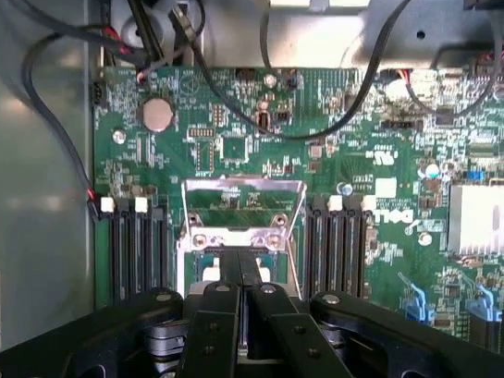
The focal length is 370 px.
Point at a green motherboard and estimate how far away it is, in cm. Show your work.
Position in the image: (165, 134)
Edges: (114, 201), (466, 202)
Size in the image = sqrt((466 - 114)**2 + (202 - 201)**2) = 352 px
Real size ~ 21.1 cm
Depth = focal length * real size / size in the image = 370 * 21.1 / 352 = 22.2 cm
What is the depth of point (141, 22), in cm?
22.7
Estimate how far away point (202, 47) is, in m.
0.240
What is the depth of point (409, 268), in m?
0.232
